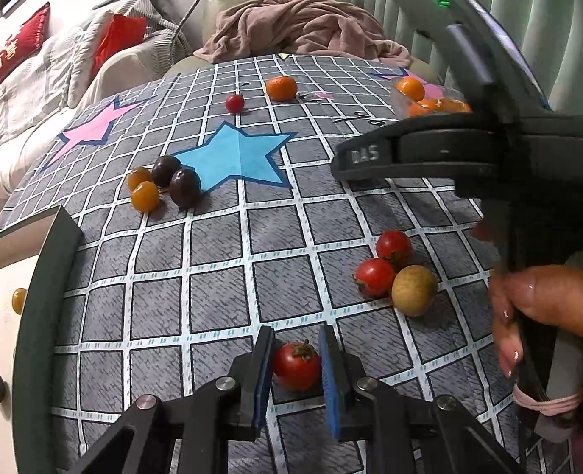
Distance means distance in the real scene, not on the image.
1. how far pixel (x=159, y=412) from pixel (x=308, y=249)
12.0 cm
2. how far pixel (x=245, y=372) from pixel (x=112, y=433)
5.2 cm
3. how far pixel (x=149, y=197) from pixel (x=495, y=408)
26.7 cm
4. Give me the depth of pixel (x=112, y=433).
4.4 cm
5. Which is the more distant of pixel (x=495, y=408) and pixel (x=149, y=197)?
Pixel (x=149, y=197)
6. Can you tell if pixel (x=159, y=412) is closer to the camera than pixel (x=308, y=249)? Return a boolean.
True
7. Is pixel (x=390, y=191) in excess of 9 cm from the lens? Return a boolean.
True
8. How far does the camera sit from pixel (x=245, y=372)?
8.3 cm
